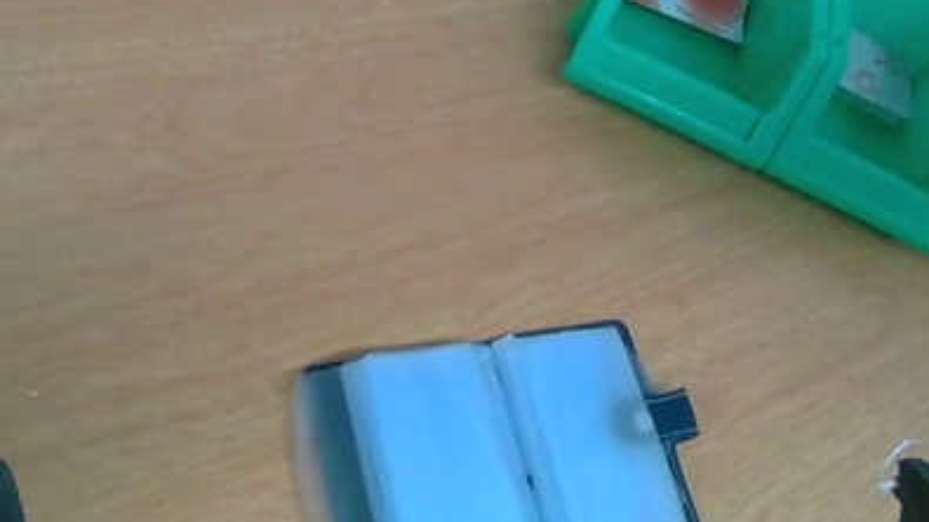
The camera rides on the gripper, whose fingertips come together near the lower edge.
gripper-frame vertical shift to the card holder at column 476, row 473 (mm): down: 190
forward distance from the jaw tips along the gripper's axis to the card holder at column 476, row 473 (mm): 208
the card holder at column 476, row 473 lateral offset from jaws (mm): right: 9
